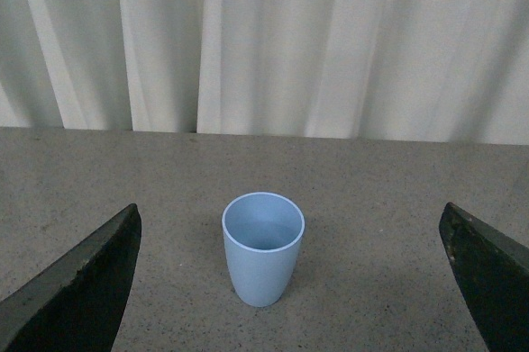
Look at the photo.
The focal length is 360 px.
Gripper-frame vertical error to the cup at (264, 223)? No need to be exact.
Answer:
down: 20cm
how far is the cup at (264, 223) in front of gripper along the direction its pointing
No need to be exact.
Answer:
21cm
